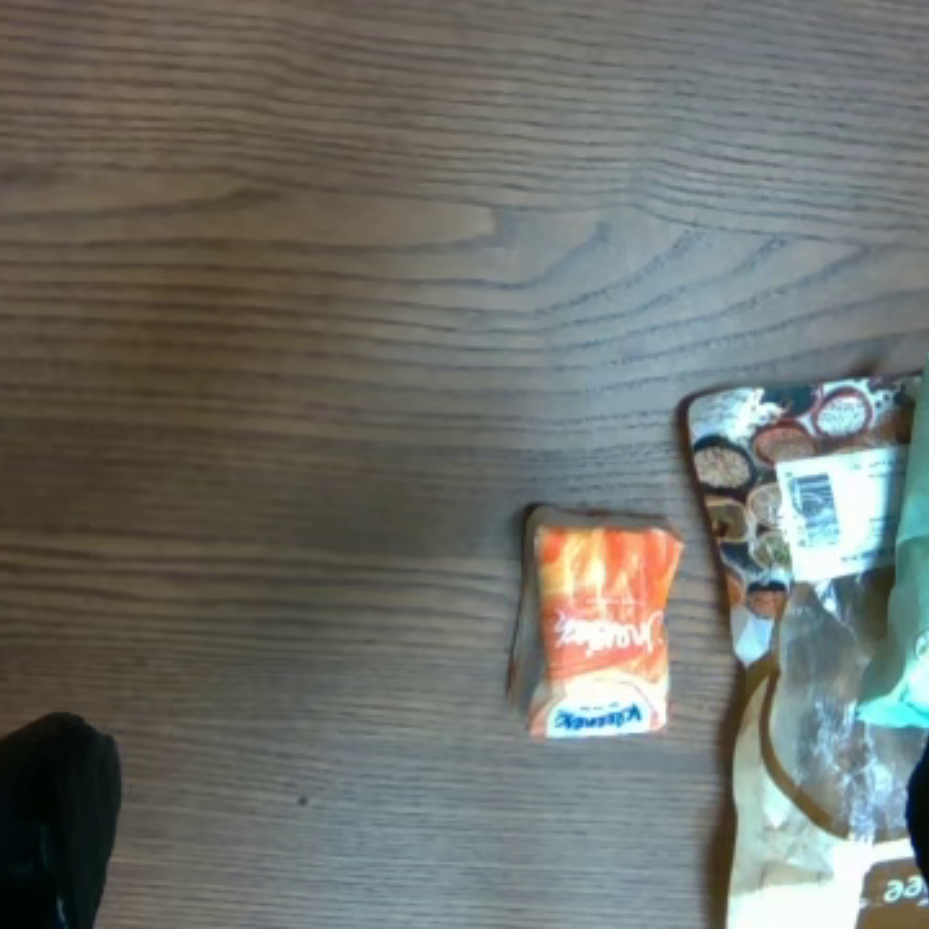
Next: overall length of the orange packet. Say it as you would aloud. seven centimetres
How wide is the orange packet, so I know how far to open the claw? Say it as you would aloud. five centimetres
